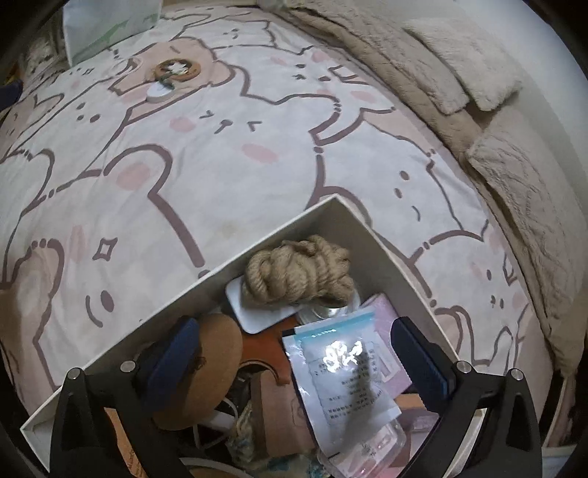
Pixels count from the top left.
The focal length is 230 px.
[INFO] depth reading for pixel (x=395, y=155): 343 millimeters
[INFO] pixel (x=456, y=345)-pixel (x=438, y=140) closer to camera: Pixel (x=456, y=345)
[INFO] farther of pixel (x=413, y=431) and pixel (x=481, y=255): Pixel (x=481, y=255)
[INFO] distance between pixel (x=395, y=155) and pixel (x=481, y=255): 266 millimeters
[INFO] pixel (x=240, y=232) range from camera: 229 millimeters
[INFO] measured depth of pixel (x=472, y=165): 423 millimeters
